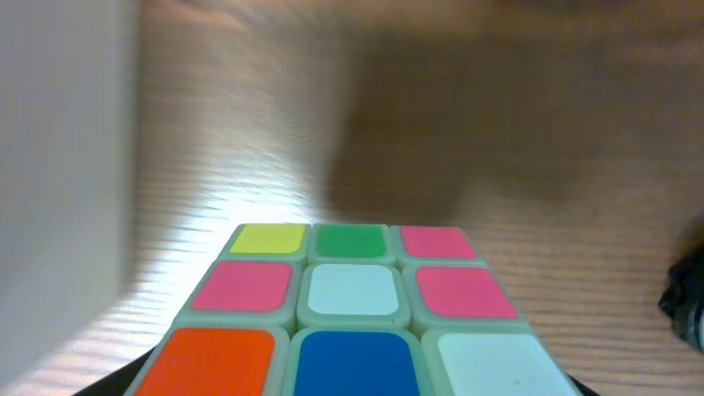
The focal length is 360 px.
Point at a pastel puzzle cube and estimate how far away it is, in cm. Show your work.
Pixel: (245, 292)
Edge pixels: (194, 290), (296, 298)
Apparent size = sqrt((296 - 194)^2 + (298 - 290)^2) = 102 px
Actual size: about 2.2 cm
Distance from the camera = focal length * actual size / apparent size = 360 * 2.2 / 102 = 7.8 cm
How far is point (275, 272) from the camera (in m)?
0.082
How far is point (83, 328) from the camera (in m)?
0.163
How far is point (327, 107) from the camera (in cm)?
14.3
